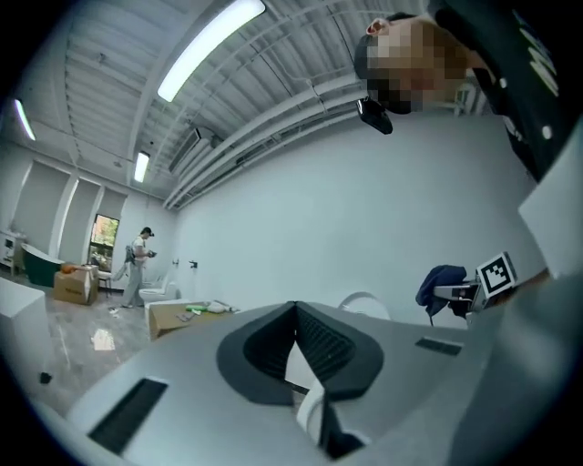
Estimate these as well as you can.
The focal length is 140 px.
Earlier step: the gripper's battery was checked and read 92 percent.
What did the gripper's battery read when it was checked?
The battery read 92 percent.
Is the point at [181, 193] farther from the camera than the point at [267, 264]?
Yes
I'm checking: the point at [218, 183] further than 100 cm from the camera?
Yes
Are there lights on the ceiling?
Yes, there are.
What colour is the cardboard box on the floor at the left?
The cardboard box is brown.
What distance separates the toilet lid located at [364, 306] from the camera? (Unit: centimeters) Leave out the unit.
72
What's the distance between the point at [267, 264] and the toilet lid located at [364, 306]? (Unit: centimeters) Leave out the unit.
87
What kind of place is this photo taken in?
It is a large indoor room with pale walls and an exposed white ceiling with pipes.
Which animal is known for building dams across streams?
The beaver.
